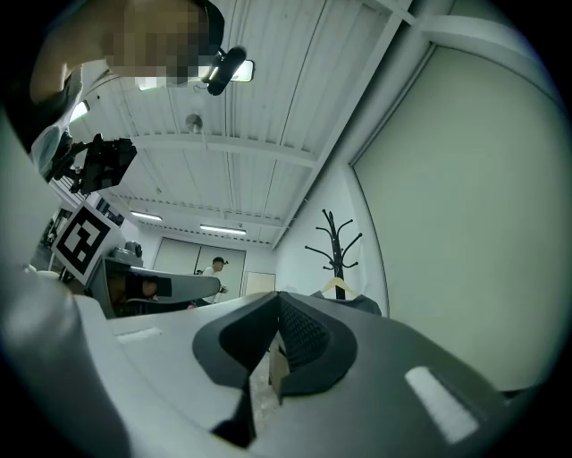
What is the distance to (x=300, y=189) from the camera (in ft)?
7.93

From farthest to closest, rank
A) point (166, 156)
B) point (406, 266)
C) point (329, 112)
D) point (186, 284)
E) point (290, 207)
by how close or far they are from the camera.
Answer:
point (290, 207)
point (166, 156)
point (329, 112)
point (406, 266)
point (186, 284)

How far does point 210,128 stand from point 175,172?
1245 millimetres

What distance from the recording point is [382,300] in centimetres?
81.4

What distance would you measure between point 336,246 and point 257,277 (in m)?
3.85

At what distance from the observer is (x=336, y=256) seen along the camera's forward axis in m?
0.84

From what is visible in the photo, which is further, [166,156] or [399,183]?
[166,156]

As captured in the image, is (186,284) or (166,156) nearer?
(186,284)

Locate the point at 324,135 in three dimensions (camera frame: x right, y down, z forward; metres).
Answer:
(0.493, -1.140, 1.460)

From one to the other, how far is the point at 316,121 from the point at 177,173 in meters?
2.50

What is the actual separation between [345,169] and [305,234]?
1266 millimetres

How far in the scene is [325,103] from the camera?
3.732 feet

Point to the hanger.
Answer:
(338, 287)

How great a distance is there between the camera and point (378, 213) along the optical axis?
3.477ft

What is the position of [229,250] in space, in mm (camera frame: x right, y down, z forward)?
(-2089, 894, 4784)

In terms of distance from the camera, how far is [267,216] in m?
3.37

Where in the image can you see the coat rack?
(334, 243)

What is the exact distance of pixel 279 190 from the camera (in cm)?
247.5

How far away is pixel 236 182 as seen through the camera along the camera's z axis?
2294mm
